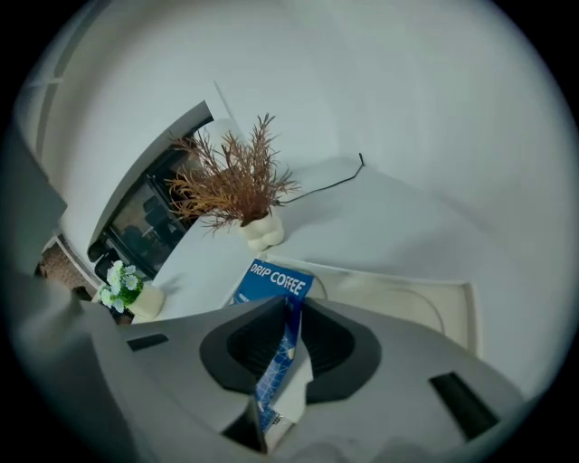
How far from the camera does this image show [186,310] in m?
0.243

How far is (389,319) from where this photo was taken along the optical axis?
5.8 centimetres

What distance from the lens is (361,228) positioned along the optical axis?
26.5 cm

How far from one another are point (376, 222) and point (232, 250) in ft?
1.219

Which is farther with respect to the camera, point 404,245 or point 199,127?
point 199,127

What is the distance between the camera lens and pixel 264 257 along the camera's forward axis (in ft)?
0.629

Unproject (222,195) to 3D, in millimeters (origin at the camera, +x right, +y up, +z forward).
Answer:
(-108, 51, 196)

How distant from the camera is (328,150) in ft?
2.322

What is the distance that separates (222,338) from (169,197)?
61.27 inches

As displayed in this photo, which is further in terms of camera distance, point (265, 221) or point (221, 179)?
point (265, 221)

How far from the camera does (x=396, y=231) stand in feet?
0.733

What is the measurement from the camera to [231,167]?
194mm

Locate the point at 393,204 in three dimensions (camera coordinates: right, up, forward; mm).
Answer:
(247, 57, 282)

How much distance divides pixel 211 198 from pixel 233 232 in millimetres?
273

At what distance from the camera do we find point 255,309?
78mm

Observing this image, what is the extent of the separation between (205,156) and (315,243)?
0.852ft
